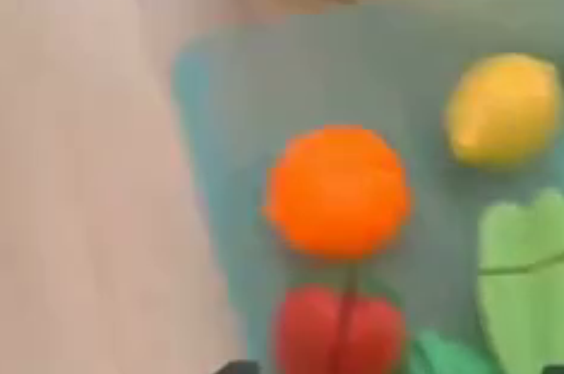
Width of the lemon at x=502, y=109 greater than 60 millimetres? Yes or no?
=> no
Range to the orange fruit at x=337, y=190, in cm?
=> 27.4 centimetres
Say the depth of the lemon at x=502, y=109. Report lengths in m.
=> 0.290 metres
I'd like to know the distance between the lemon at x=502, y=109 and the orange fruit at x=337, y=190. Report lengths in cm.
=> 7.2 centimetres
